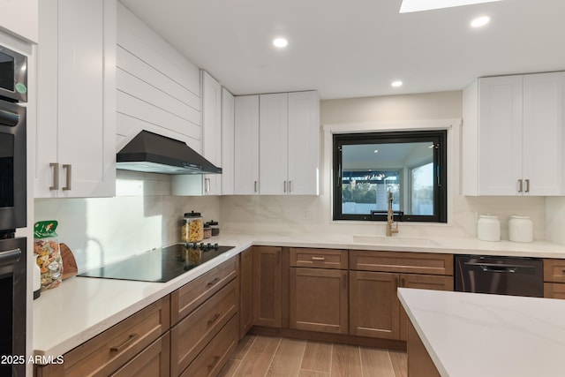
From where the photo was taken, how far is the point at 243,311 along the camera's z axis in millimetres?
2494

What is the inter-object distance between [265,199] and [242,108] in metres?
1.04

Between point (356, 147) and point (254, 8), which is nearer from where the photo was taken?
point (254, 8)

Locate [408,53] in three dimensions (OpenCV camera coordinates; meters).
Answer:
(0.92, -0.99, 2.14)

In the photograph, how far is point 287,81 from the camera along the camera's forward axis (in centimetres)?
272

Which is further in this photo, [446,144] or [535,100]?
[446,144]

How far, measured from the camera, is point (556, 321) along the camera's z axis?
0.98 metres

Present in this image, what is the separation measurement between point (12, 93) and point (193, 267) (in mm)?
1272

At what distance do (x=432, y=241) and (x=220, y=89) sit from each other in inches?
99.8

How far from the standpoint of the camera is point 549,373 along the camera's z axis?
694mm

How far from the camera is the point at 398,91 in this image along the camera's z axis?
9.62 ft

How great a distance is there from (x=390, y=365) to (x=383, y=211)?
147cm

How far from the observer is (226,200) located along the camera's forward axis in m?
3.43

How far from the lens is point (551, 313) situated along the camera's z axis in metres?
1.05

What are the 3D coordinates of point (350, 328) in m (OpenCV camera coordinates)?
(0.60, 1.23, 2.56)

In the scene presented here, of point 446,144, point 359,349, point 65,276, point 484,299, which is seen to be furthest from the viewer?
point 446,144

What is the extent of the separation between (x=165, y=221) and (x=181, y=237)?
0.25 m

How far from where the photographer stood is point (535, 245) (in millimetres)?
2492

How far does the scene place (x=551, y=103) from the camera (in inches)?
97.2

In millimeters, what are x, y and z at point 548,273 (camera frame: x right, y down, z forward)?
(2047, 652, 2242)

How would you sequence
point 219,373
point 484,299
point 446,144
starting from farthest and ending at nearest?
1. point 446,144
2. point 219,373
3. point 484,299

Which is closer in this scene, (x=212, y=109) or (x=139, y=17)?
(x=139, y=17)

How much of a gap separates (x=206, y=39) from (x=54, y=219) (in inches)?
56.0
